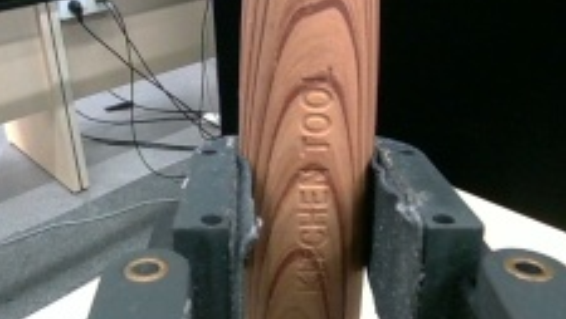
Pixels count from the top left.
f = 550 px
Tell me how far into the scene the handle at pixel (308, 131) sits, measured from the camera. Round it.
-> 0.1 m
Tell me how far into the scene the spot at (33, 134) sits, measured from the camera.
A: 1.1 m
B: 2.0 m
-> B
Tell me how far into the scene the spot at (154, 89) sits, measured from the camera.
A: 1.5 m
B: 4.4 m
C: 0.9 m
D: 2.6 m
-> D
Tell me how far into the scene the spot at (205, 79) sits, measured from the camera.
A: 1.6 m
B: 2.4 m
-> B
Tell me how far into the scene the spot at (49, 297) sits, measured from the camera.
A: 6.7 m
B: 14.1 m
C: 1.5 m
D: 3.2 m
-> C
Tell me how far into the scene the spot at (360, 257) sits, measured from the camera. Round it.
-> 0.1 m
